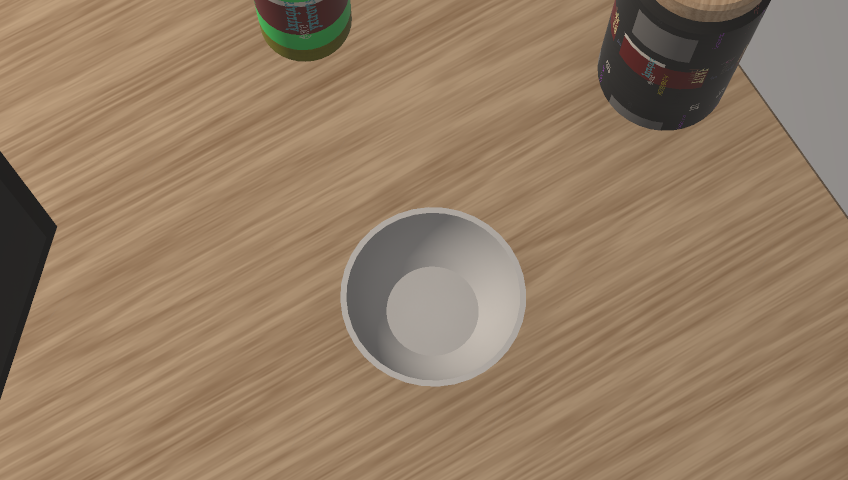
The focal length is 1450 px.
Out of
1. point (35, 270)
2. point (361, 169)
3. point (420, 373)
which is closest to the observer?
point (35, 270)

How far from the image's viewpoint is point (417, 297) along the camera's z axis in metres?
0.74

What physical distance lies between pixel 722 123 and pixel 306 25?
22.9cm

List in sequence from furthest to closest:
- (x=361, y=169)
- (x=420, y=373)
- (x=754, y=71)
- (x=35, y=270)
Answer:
(x=754, y=71), (x=361, y=169), (x=420, y=373), (x=35, y=270)

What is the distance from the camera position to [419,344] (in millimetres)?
736

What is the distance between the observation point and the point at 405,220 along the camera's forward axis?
72.8 centimetres

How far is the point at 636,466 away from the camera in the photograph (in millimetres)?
722

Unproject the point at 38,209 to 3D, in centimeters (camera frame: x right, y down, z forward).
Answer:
(-16.9, -1.3, 63.5)

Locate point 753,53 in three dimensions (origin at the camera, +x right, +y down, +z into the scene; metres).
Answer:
(0.348, -0.197, 1.529)

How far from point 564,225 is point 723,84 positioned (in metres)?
0.11

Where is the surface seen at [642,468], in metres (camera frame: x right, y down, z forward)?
(0.109, 0.114, 0.722)

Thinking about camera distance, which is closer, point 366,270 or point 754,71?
point 366,270

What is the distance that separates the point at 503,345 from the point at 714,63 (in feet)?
0.56

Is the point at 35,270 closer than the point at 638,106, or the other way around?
the point at 35,270

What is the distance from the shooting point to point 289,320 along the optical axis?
74.4 centimetres

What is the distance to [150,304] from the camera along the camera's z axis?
0.75 meters

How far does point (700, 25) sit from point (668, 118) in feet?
0.34

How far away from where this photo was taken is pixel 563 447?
0.72m

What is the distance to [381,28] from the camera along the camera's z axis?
0.79 metres

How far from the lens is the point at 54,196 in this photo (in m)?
0.76

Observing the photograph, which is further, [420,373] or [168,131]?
[168,131]

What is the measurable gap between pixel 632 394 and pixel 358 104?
21.2 cm

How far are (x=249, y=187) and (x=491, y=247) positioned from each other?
0.14 metres
